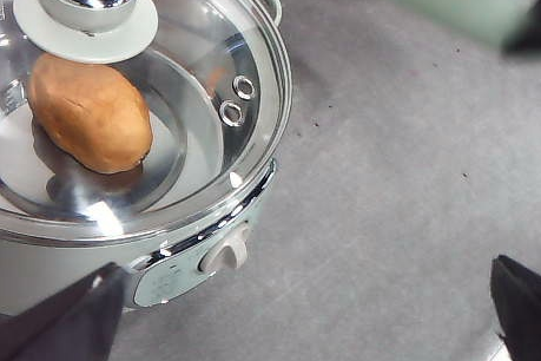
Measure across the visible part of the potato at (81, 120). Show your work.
Actual size ≈ 6.2 cm
Edge pixels: (62, 148), (117, 72)
Size in the image = √((117 - 62)² + (148 - 72)²) = 94 px
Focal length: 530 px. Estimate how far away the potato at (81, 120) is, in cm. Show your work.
Depth = focal length × actual size / size in the image = 530 × 6.2 / 94 = 35.0 cm
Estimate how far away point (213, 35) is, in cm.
39.9
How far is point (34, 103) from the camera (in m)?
0.343
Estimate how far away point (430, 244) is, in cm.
49.5
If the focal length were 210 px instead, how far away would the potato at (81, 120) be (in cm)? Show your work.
Depth = focal length × actual size / size in the image = 210 × 6.2 / 94 = 13.9 cm
